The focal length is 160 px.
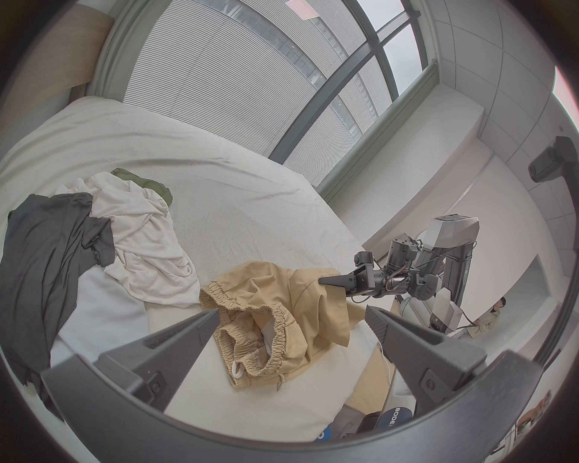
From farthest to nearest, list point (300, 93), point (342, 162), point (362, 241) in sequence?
point (362, 241)
point (342, 162)
point (300, 93)

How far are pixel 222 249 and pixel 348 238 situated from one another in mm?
919

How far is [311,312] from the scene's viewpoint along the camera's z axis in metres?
0.282

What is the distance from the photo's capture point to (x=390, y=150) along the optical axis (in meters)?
1.744

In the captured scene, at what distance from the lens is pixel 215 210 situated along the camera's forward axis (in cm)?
42.6

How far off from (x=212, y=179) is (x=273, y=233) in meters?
0.295

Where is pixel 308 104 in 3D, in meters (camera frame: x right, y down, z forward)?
(0.183, -1.189, 1.197)

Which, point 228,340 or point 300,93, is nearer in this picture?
point 228,340

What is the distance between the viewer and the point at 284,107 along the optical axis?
1.136 m

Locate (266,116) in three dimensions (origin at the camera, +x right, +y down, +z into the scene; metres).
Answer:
(-0.191, -0.983, 1.131)

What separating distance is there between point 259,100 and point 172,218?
121.6cm

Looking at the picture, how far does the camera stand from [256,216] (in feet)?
1.768

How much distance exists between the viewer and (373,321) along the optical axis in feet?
0.256

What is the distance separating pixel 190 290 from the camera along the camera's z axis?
237 mm

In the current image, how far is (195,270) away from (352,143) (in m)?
2.081

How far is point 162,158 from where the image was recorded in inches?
15.65

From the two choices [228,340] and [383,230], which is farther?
[383,230]

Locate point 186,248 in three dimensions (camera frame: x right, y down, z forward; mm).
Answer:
(-215, 35, 293)

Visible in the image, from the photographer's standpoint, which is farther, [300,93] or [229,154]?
[300,93]

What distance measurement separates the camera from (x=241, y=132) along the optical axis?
44.77 inches

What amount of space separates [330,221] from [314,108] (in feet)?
3.424

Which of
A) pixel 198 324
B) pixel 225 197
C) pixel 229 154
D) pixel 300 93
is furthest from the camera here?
pixel 300 93

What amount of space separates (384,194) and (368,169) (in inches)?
16.26
